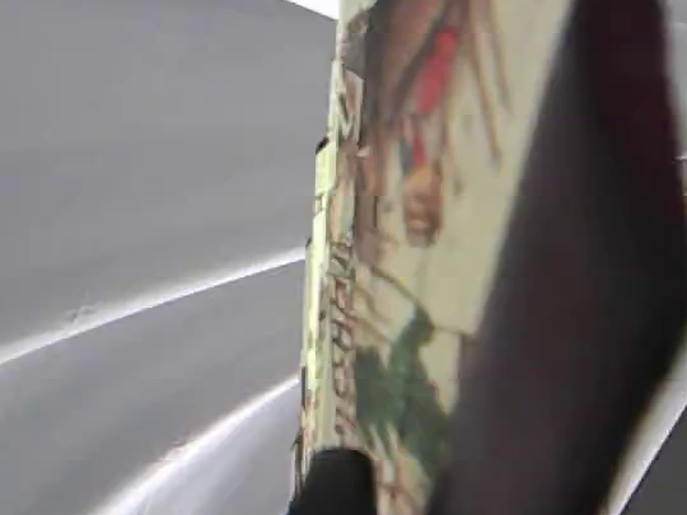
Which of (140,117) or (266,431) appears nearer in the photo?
(140,117)

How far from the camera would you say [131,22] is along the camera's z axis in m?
1.407

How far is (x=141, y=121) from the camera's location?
1467mm

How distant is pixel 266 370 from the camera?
166.6 centimetres

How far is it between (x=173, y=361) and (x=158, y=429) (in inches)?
4.97

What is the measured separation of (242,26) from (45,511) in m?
0.835

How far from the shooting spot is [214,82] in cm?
144.9

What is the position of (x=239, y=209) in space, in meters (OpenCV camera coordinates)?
(-0.138, -0.064, 1.531)

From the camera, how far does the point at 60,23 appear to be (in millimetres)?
1399

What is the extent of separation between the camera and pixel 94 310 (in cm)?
158.1

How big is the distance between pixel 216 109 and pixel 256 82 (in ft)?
0.206

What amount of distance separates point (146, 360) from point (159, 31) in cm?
47.9

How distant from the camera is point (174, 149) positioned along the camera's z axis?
1.486 meters

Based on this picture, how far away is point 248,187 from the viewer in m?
1.517

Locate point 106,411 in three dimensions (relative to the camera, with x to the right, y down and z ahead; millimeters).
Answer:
(-343, 223, 1678)

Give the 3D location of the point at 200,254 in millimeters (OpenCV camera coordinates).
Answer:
(-193, -3, 1556)

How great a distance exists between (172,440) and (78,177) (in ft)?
1.472

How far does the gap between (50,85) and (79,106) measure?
0.138 feet

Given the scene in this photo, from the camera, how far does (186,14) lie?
1.408m
